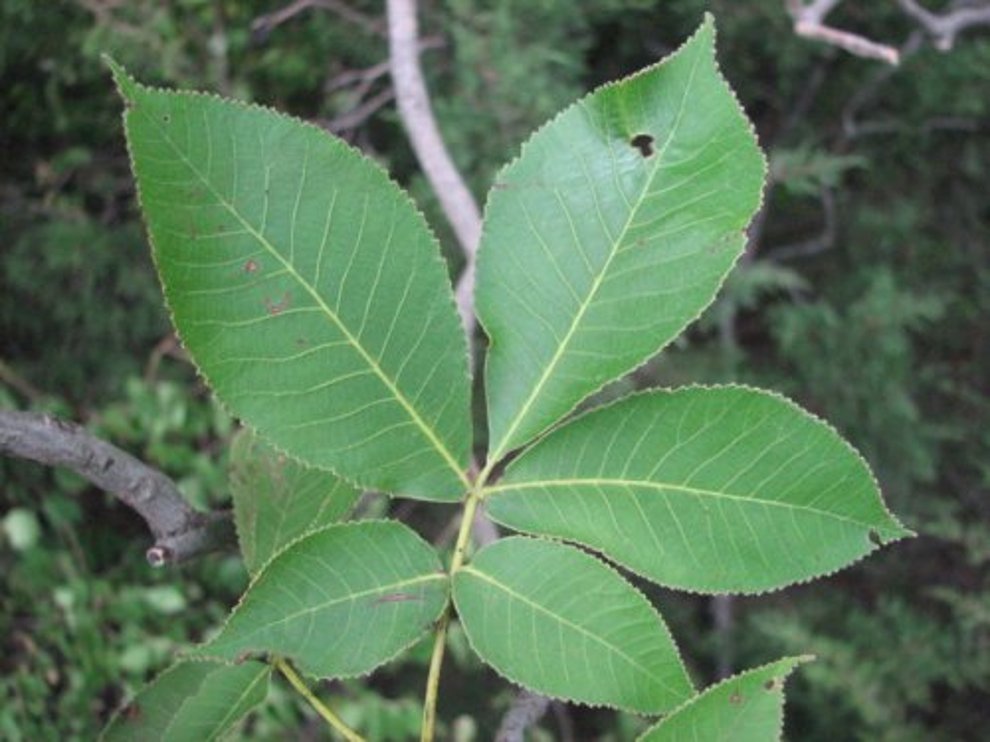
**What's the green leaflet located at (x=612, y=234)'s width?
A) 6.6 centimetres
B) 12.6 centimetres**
A)

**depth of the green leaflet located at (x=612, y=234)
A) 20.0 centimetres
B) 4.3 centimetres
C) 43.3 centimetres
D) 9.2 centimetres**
C)

